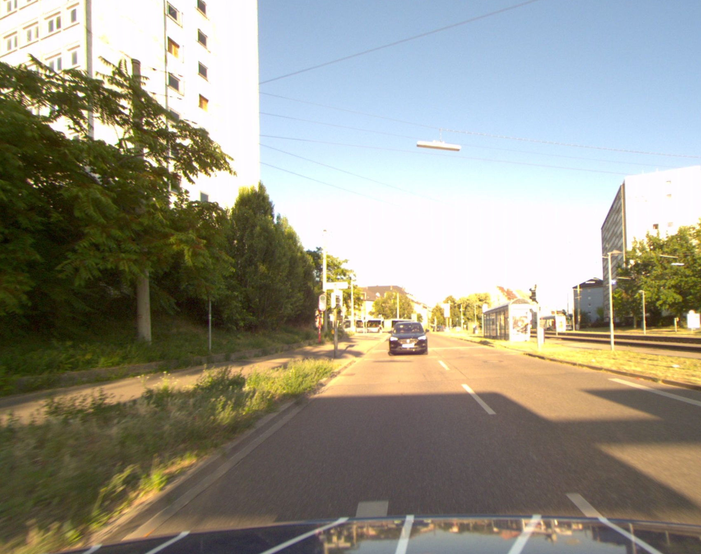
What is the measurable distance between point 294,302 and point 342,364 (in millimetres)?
10855

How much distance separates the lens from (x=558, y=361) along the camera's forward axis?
11967 mm

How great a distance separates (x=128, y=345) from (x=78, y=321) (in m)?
1.45

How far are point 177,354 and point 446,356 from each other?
11006 mm

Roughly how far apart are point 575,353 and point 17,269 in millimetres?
18605

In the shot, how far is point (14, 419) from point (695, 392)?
496 inches

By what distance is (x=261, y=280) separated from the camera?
2196cm

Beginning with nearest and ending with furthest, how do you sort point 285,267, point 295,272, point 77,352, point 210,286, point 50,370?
point 50,370 < point 77,352 < point 210,286 < point 285,267 < point 295,272

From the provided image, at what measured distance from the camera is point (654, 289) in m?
47.6

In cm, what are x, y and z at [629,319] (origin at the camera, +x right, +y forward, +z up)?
(5400, 6410, -780)

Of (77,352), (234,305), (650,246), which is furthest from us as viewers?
(650,246)

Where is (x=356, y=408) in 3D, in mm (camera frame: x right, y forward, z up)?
(171, 7360, -2656)

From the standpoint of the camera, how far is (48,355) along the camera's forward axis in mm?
10653

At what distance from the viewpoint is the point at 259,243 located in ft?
71.3

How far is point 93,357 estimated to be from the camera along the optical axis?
10.5m

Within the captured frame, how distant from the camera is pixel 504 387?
847 centimetres

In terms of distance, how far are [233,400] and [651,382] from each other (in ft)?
30.4

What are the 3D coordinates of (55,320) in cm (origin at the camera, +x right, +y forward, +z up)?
(-798, 1180, -131)

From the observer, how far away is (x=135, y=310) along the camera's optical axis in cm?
1468

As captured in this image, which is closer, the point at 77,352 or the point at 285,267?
the point at 77,352

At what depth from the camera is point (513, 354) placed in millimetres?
16692

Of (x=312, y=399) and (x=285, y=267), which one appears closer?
(x=312, y=399)

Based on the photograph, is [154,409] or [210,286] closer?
[154,409]
